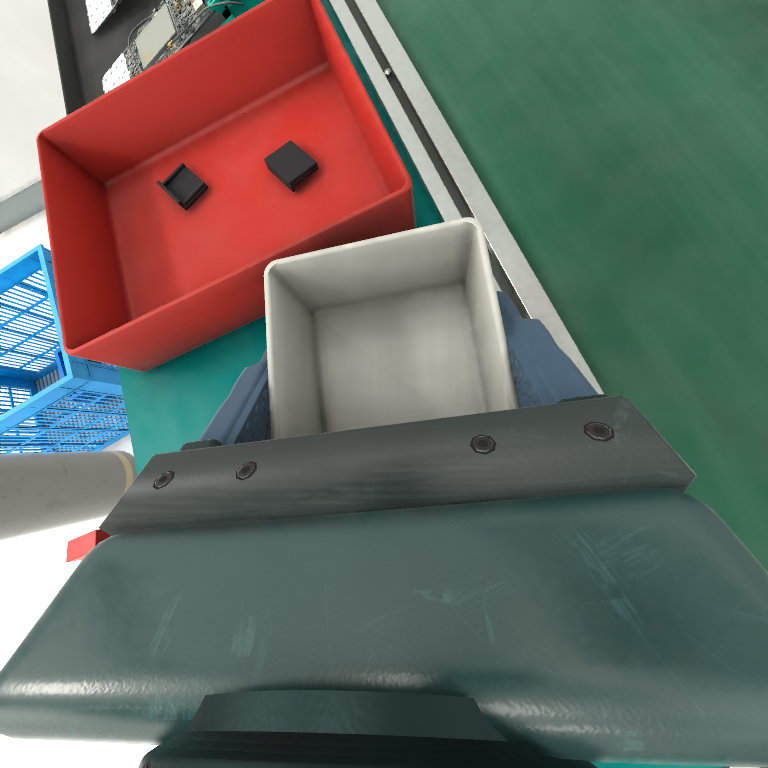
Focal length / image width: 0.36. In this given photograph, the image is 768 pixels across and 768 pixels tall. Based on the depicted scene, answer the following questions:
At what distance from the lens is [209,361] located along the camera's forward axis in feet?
0.657

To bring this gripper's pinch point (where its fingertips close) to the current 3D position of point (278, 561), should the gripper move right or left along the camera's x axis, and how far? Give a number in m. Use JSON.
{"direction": "left", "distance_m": 0.019}

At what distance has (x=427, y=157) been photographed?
7.63 inches

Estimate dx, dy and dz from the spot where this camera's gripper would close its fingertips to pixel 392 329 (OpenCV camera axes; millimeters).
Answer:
(3, -2, 13)

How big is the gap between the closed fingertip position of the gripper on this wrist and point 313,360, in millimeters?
43

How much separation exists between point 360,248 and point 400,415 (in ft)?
0.260

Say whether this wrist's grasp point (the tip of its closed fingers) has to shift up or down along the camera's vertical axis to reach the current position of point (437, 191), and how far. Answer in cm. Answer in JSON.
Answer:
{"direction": "up", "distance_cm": 9.2}

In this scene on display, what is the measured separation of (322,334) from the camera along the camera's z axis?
0.170 m

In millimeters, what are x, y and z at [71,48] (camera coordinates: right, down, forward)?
(-288, -310, 281)

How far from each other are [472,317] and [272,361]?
96 millimetres

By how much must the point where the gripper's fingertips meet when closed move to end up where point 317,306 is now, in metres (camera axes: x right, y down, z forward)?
(-0.038, -0.016, 0.017)

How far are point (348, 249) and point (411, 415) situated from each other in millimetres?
81

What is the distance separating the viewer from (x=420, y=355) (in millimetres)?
158

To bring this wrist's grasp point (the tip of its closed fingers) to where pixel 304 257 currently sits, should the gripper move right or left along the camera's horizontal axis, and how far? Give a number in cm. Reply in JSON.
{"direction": "left", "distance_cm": 3.4}

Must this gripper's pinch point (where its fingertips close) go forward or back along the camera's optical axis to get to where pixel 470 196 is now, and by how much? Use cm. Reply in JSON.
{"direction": "forward", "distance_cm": 3.3}

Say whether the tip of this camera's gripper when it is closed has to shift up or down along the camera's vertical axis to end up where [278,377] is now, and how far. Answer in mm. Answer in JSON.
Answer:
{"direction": "down", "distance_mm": 24}

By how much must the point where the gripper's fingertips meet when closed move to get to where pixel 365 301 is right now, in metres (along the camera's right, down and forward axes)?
(-0.012, -0.019, 0.017)

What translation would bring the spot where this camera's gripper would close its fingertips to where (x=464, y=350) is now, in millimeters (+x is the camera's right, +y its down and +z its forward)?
(39, 10, 4)

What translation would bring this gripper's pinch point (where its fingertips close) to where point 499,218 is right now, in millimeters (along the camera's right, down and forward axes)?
(66, -70, 27)

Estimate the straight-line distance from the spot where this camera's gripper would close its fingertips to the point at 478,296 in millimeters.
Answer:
45
